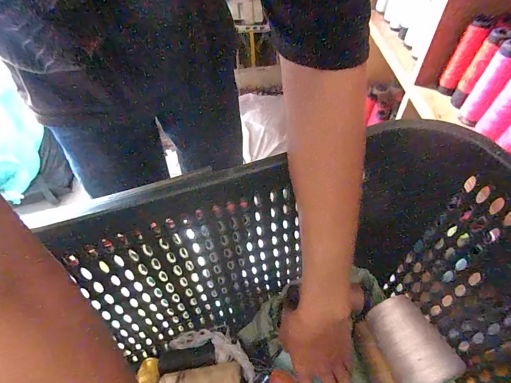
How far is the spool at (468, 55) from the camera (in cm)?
46.4
